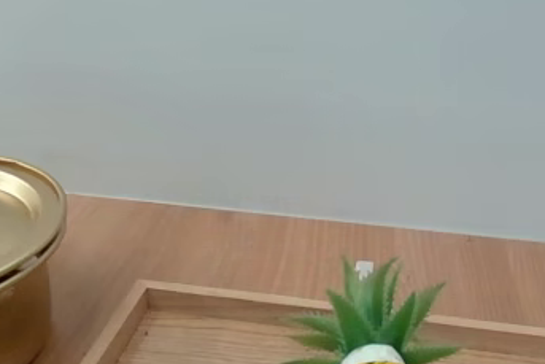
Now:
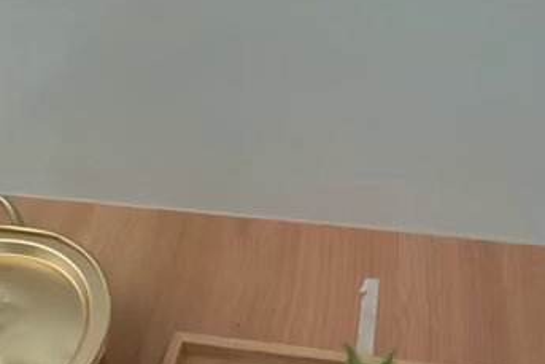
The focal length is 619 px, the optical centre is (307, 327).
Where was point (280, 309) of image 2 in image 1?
[262, 281]
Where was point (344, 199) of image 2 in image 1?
[336, 165]
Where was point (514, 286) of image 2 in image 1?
[523, 274]
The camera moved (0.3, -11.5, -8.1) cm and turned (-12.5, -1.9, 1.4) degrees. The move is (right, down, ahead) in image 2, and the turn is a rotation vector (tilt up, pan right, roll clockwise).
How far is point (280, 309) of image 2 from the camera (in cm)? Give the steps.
Match in image 1: (262, 281)
Lens distortion: small
Without the rotation = (262, 281) rotated by (12.5, 1.9, -1.4) degrees = (278, 142)
Parallax in y = 142 − 309 = -167 px
Pixels from centre = 142 − 327 = -185 px
Depth = (focal length × move down − pixels from centre × move ahead) ÷ parallax = (619 × (-11.5) − (-185) × (-8.1)) ÷ (-167) = (-7118.5 − 1498.5) ÷ (-167) = -8617 ÷ (-167) = 51.6 cm
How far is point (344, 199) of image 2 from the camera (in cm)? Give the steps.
Match in image 1: (336, 165)
Lens distortion: small
Without the rotation = (336, 165) rotated by (12.5, 1.9, -1.4) degrees = (354, 8)
Parallax in y = 8 − 199 = -191 px
Pixels from centre = 8 − 327 = -319 px
Depth = (focal length × move down − pixels from centre × move ahead) ÷ parallax = (619 × (-11.5) − (-319) × (-8.1)) ÷ (-191) = (-7118.5 − 2583.9) ÷ (-191) = -9702.4 ÷ (-191) = 50.8 cm
